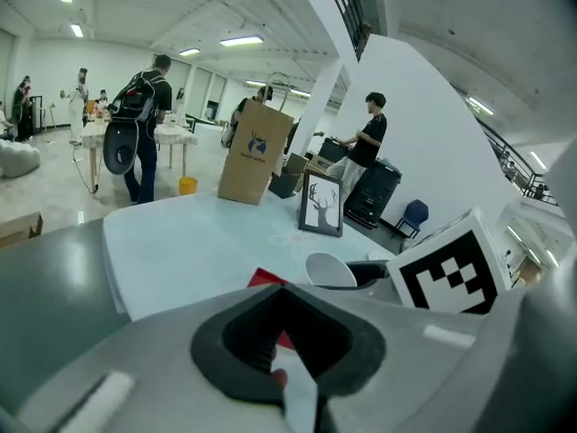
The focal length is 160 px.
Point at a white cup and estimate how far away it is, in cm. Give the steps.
Location: (325, 270)
Edge pixels: (305, 270), (350, 270)
Span in the image = 350 − 305 = 45 px
True span ≈ 6.1 cm
Distance from the camera = focal length × true span ÷ span in the image = 160 × 6.1 ÷ 45 = 21.7 cm
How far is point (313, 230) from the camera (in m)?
0.449
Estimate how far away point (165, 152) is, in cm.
276.7
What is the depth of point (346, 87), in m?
2.887
